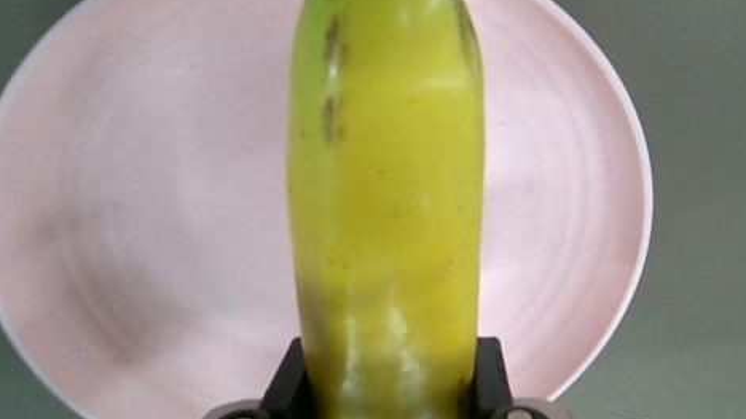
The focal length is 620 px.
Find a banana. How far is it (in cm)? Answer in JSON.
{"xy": [388, 110], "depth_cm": 10.3}
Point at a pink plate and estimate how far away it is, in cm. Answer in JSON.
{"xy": [133, 244], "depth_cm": 19.5}
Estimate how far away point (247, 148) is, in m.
0.188
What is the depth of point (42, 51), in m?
0.151
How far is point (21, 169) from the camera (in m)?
0.168
